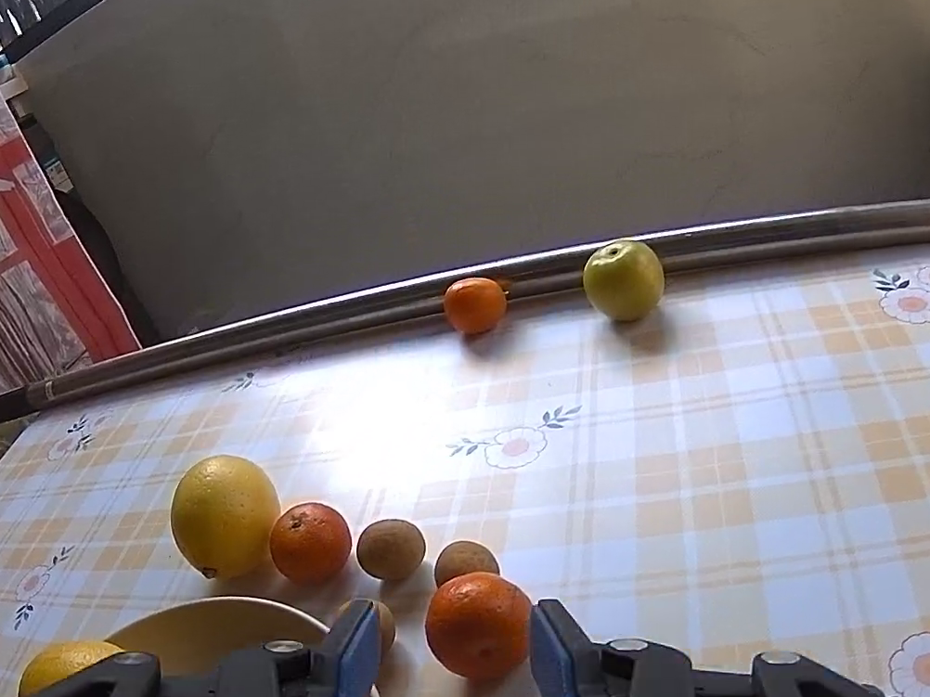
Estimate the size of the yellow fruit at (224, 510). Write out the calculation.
True span: about 5.8 cm
Edges: (206, 575), (240, 457)
Span in the image = sqrt((240 - 206)^2 + (575 - 457)^2) = 123 px
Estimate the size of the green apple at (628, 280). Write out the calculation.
True span: about 4.7 cm
Edges: (583, 280), (664, 280)
Span in the image = 664 - 583 = 81 px
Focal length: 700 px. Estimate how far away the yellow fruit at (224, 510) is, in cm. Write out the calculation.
Distance from the camera = focal length * true span / span in the image = 700 * 5.8 / 123 = 33.0 cm
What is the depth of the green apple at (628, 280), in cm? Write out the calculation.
Distance from the camera = focal length * true span / span in the image = 700 * 4.7 / 81 = 40.6 cm
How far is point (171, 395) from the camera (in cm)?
52.8
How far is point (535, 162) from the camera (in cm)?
134.2
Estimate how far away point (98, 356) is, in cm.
100.9
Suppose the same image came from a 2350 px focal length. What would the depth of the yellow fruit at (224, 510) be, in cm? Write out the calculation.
Distance from the camera = focal length * true span / span in the image = 2350 * 5.8 / 123 = 110.8 cm
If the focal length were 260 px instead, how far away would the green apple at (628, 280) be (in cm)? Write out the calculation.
Distance from the camera = focal length * true span / span in the image = 260 * 4.7 / 81 = 15.1 cm
